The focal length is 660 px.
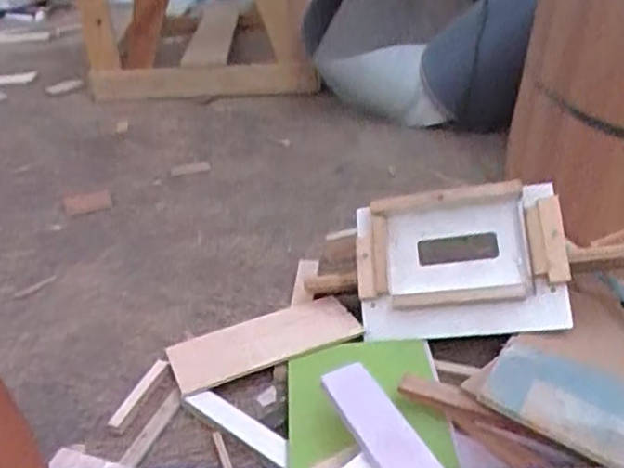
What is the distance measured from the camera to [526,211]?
32.71 inches

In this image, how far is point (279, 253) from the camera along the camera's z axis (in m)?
1.101

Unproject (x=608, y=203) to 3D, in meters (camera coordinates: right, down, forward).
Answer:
(0.464, -0.047, 1.035)

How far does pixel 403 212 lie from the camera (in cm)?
87.7

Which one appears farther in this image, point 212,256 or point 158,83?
point 158,83

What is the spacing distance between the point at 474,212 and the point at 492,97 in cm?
67.2

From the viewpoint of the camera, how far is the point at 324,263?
1086 mm

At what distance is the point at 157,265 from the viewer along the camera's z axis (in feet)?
3.687

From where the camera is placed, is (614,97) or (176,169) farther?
(176,169)

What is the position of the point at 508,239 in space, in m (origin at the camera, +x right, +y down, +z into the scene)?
(0.255, 0.007, 0.859)

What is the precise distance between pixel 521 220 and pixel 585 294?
0.150 metres

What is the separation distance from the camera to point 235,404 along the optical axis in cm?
82.8

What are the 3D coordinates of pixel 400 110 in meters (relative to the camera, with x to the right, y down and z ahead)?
(0.197, -0.275, 1.467)

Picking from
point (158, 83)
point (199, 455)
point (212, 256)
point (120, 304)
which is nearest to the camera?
point (199, 455)

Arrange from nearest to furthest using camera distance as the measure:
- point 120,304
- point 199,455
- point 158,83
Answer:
point 199,455 < point 120,304 < point 158,83

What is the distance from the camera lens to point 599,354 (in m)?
0.784

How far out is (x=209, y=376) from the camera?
856mm

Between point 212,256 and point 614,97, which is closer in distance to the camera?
point 614,97

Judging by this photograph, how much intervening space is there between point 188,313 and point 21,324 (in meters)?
0.251

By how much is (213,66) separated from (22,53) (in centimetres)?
119.7

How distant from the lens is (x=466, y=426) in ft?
2.420

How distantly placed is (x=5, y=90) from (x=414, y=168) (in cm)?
132.4

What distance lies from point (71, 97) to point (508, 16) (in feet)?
3.633
